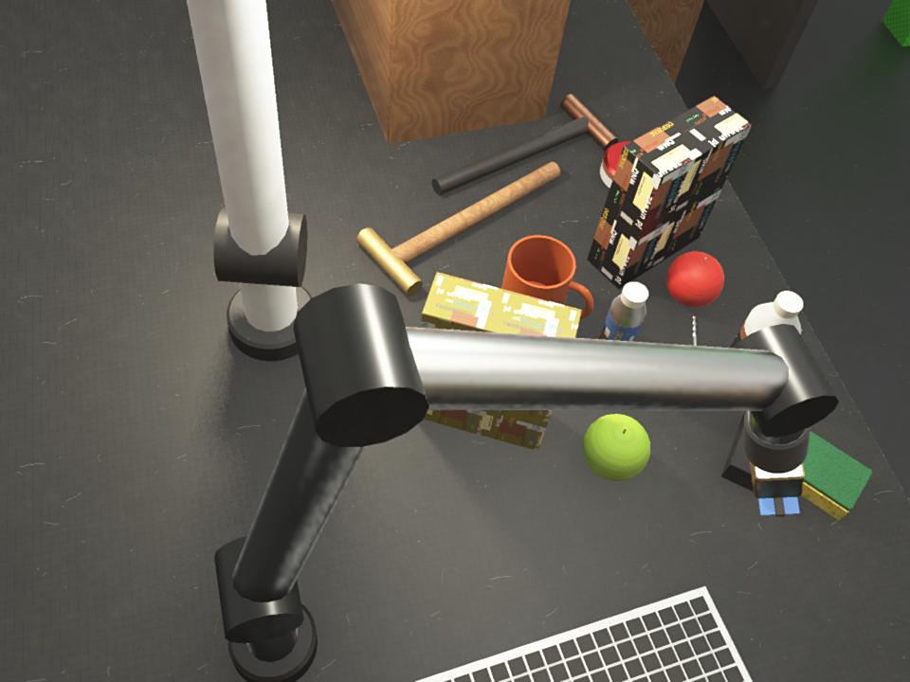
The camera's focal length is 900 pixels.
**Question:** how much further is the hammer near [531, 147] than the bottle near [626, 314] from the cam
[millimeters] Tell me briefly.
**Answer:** 236 mm behind.

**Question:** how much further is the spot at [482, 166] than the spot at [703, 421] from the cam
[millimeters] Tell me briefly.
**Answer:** 182 mm behind.

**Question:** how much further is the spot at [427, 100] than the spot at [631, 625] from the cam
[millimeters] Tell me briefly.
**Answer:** 347 mm behind.

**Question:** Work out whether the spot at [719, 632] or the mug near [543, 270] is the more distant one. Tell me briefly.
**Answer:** The mug near [543, 270].

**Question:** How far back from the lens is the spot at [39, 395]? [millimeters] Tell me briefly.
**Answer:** Roughly 1052 mm.

